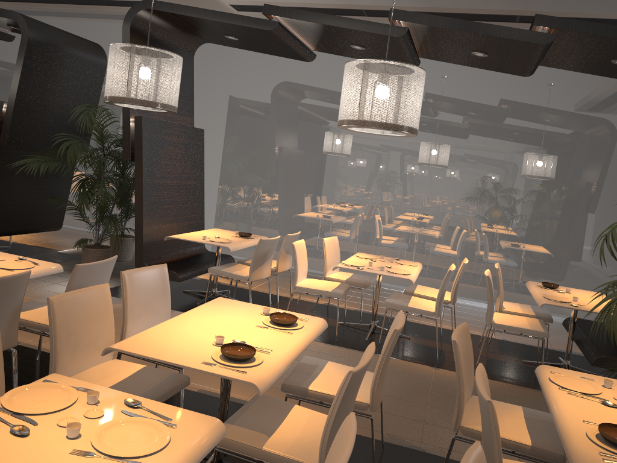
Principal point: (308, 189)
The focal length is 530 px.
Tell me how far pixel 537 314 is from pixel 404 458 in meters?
2.77

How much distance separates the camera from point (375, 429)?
350 cm

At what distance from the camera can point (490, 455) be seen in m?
2.02

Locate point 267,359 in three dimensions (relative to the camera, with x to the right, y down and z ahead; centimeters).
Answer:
(-19, 81, 252)

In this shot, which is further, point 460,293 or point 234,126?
point 234,126

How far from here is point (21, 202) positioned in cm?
681

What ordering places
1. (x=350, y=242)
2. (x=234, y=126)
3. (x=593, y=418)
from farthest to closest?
(x=234, y=126), (x=350, y=242), (x=593, y=418)

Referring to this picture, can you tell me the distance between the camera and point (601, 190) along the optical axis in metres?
7.10

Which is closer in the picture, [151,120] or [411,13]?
[411,13]

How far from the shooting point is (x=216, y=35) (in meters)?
6.28

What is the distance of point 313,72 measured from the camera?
8.22m

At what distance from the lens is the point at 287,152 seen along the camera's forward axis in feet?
27.4

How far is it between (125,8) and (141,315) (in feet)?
23.2

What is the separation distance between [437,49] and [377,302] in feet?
9.03

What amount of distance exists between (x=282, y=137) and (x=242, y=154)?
73 cm

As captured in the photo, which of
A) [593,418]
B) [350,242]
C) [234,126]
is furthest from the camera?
[234,126]

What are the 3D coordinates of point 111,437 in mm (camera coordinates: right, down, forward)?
(-624, 785, 1685)

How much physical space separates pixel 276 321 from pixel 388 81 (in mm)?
1877

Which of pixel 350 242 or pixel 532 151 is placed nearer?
pixel 532 151

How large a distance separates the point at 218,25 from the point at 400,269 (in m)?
3.18

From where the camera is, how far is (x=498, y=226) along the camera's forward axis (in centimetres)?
747

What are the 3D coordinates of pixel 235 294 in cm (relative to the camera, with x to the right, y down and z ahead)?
(-89, 128, 650)

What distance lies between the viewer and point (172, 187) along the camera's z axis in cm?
623
